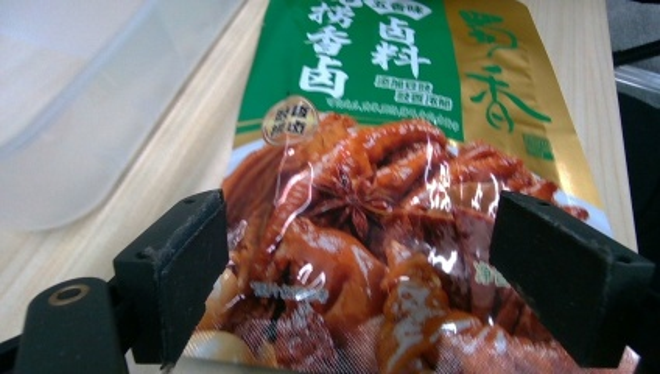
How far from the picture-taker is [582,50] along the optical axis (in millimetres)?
207

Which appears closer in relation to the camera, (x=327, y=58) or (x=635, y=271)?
(x=635, y=271)

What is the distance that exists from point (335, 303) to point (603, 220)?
4.84 inches

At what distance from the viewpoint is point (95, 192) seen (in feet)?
0.391

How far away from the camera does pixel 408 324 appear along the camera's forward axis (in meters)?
0.109

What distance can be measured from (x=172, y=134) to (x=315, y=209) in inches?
2.98

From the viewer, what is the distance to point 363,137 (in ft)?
0.463

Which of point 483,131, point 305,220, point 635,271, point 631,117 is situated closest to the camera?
point 635,271

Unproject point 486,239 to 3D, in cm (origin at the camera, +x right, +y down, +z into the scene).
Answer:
(5.9, 2.0, 12.5)

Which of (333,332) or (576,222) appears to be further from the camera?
(333,332)

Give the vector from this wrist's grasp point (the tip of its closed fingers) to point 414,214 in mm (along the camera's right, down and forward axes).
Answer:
(22, 4, 15)

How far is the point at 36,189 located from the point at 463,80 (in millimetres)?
179

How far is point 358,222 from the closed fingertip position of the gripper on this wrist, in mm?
14

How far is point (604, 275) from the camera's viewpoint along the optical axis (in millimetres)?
62

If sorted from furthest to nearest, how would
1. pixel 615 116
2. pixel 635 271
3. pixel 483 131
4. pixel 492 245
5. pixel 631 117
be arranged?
pixel 631 117, pixel 615 116, pixel 483 131, pixel 492 245, pixel 635 271

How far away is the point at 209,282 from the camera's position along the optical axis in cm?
8.0

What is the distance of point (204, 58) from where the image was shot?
172mm

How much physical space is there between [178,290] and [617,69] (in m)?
1.635

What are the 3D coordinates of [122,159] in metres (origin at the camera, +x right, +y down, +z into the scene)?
(-0.078, -0.010, 0.126)

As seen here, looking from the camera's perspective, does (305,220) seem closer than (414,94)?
Yes

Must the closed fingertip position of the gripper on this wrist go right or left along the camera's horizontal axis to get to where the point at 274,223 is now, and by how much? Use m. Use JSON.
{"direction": "left", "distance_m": 0.030}

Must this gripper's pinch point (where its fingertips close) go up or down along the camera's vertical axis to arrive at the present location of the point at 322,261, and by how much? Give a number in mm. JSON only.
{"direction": "down", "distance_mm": 19}

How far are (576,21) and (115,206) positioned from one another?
0.948 ft

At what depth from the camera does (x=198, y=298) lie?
0.246 feet

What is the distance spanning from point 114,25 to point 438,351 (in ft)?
0.706

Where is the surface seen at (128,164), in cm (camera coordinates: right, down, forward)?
(-8.3, -0.9, 14.0)

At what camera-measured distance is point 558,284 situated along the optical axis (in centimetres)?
7.3
